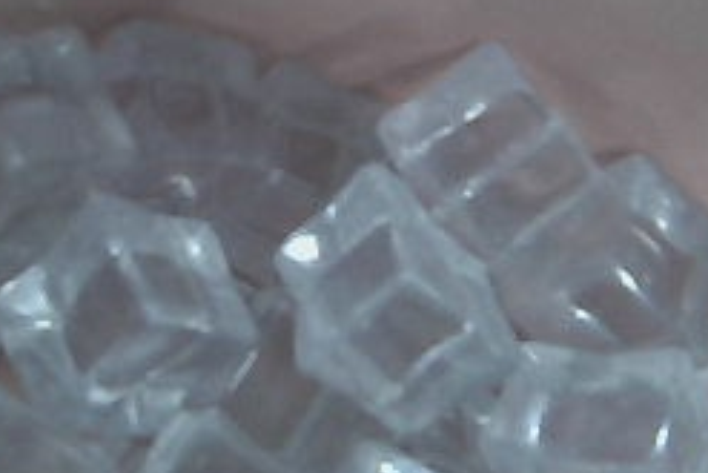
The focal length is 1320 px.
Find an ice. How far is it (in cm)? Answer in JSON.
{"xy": [399, 328], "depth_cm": 16.5}
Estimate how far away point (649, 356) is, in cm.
17.0
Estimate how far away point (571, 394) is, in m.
0.167
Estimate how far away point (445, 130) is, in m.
0.168
